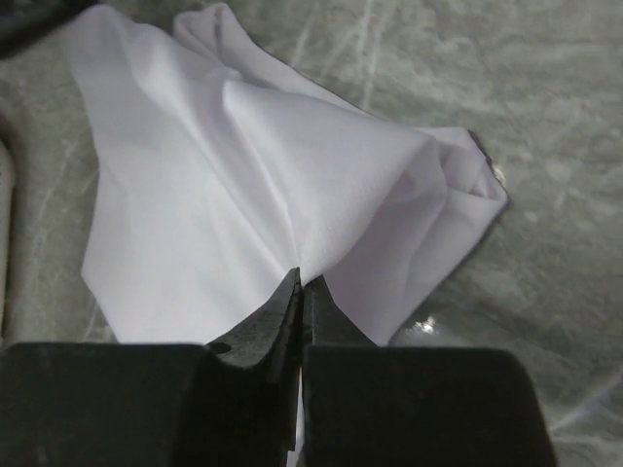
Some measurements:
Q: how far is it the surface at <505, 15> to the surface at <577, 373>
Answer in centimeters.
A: 14.0 cm
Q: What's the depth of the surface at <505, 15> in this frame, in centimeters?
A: 14.8 cm
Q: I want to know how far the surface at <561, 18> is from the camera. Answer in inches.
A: 5.4 in
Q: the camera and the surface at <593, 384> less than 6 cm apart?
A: No
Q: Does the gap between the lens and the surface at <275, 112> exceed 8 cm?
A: Yes
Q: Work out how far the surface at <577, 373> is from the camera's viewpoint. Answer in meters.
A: 0.141 m
